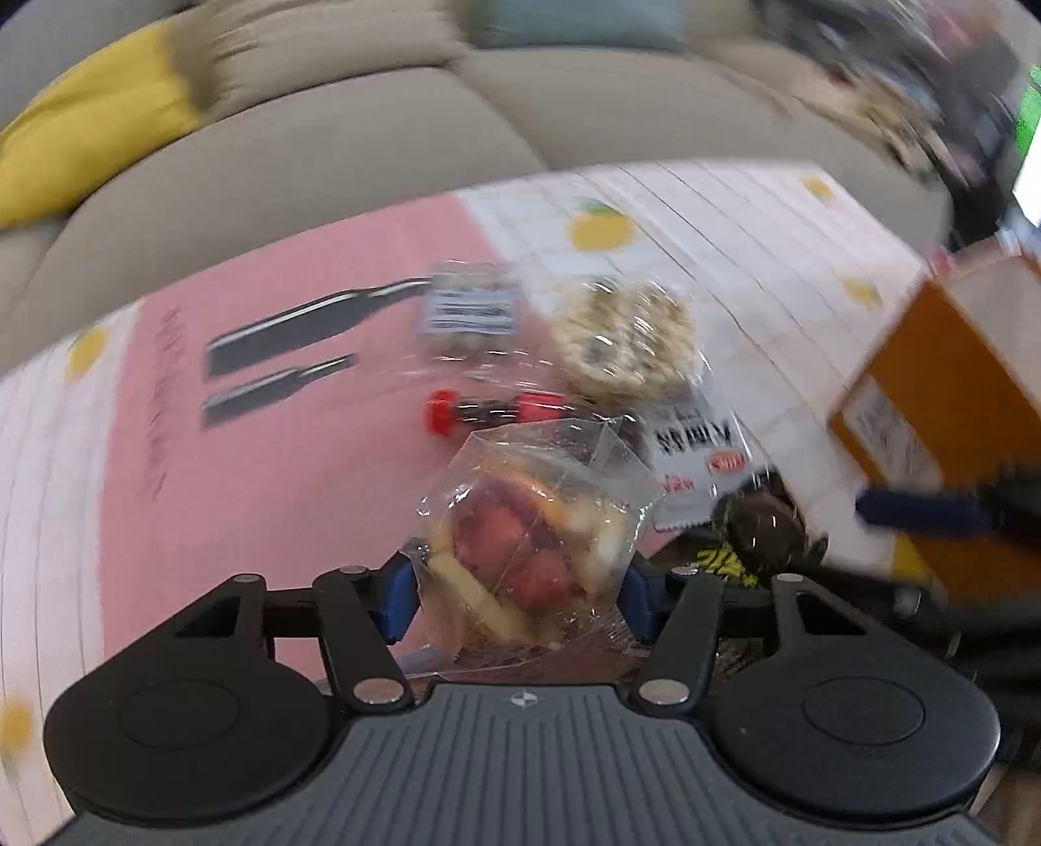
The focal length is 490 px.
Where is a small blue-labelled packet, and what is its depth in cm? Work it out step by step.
Pixel: (469, 310)
Edges: (422, 308), (521, 315)
Span in the image = √((521 − 422)² + (315 − 308)²) = 99 px
Physical span ≈ 5.5 cm
Distance = focal length × physical span / span in the image = 490 × 5.5 / 99 = 27.2 cm
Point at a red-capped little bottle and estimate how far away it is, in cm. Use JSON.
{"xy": [495, 407], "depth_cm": 22.0}
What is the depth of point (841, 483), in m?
0.221
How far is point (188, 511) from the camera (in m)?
0.204
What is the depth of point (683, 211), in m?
0.369
